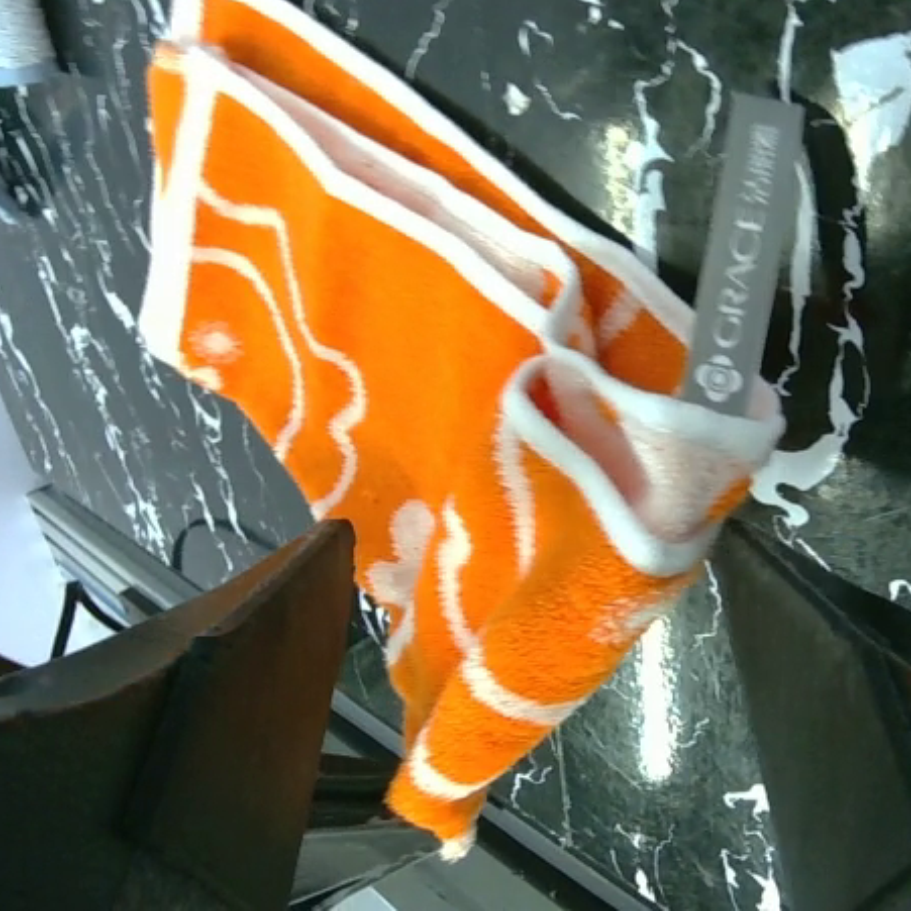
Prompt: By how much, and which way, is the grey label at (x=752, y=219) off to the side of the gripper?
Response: Right 3.7cm.

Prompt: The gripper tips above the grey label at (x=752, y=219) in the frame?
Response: No.

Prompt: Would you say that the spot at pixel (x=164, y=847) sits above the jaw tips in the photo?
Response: No.

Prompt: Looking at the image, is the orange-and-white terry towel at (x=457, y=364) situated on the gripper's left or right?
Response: Left.

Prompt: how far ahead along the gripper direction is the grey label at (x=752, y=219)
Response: Approximately 3.0cm.

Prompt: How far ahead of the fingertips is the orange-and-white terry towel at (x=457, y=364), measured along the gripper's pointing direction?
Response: Approximately 6.1cm.

